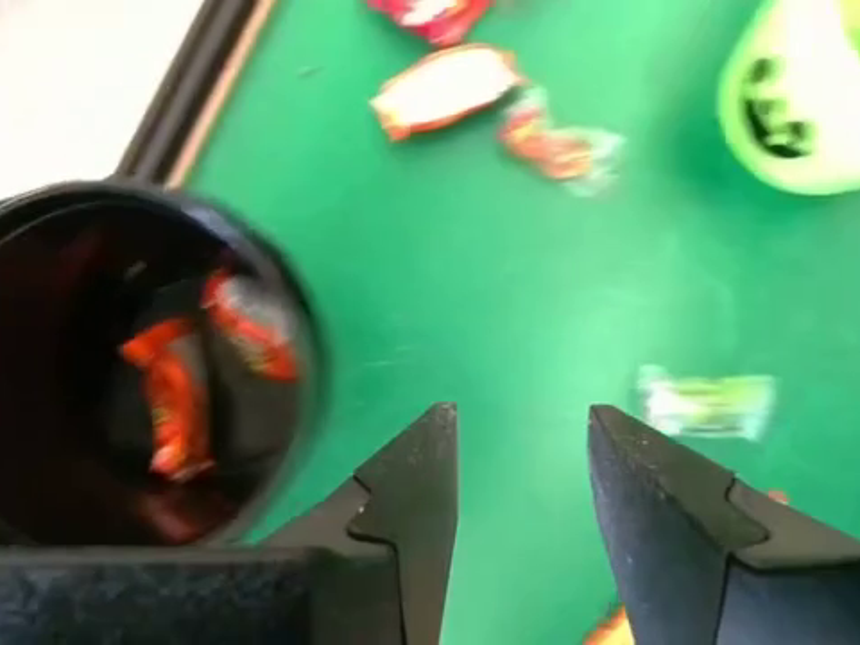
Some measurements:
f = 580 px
Operator: Ignoring left-right and up-down, how far ahead of the fingers along the tool axis is the black cup (cm)? A rough figure will do. Format: JSON
Robot: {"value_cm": 14}
Operator: Looking at the gripper, is the black cup off to its left or its right? Format: JSON
Robot: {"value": "left"}
